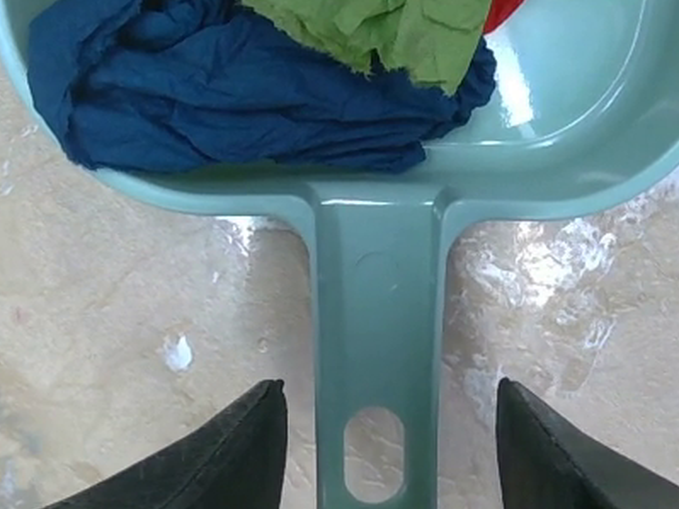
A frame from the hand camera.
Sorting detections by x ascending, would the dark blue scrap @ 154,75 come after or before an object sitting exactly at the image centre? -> before
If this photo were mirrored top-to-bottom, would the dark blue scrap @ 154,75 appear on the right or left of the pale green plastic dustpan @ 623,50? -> left
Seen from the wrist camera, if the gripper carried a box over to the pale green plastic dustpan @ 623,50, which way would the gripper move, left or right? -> right
